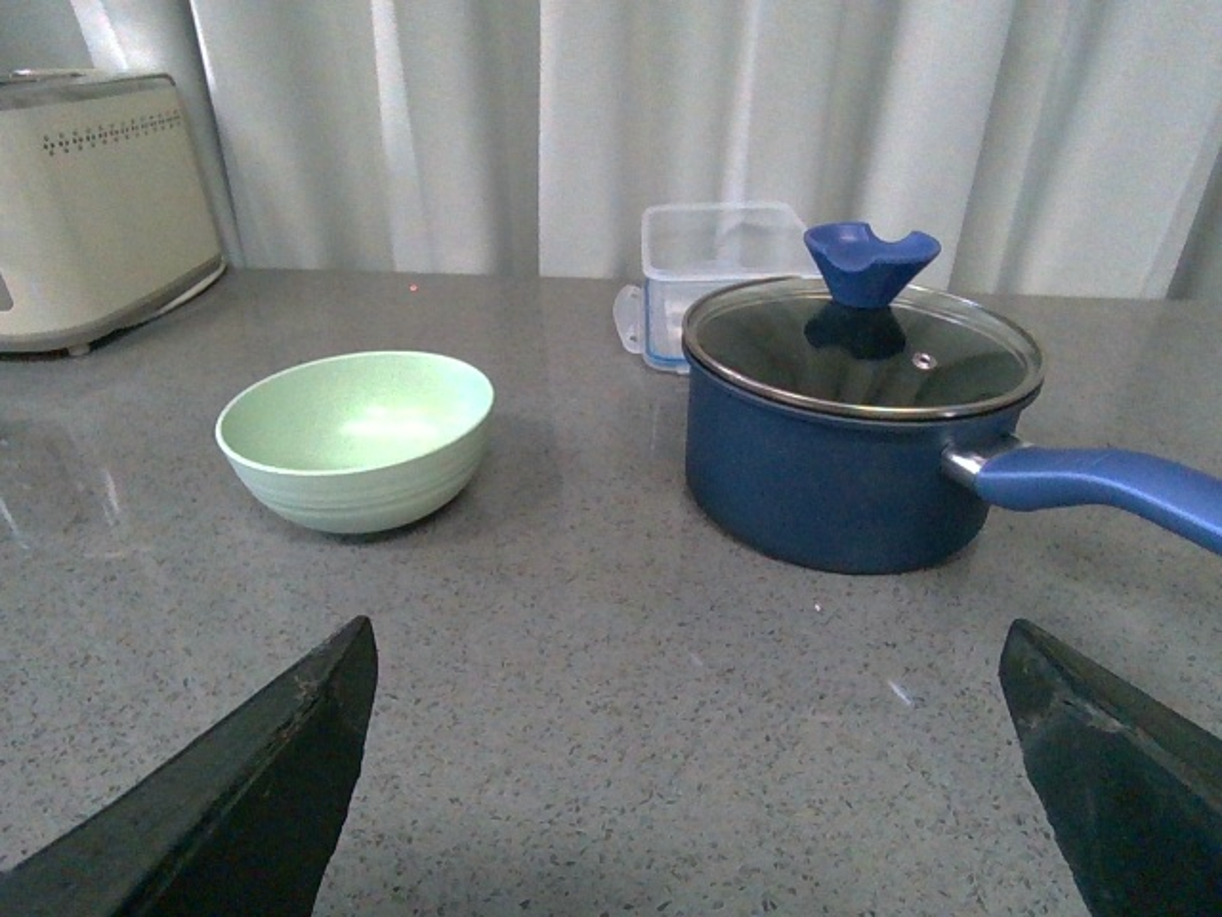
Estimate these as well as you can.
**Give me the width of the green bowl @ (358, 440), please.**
12.5 centimetres

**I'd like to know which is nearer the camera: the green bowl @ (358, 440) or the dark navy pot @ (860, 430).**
The dark navy pot

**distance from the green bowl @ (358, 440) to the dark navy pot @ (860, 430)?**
28.1 centimetres

